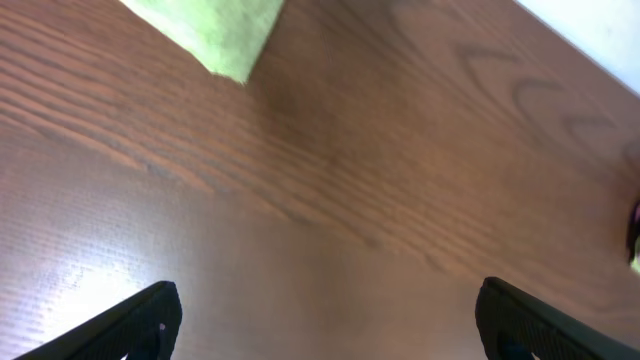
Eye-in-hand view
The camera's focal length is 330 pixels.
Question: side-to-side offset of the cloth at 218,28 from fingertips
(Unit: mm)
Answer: left by 94 millimeters

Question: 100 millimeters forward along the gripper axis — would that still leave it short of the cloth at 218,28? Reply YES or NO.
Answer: YES

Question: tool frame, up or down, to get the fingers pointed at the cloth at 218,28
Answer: up

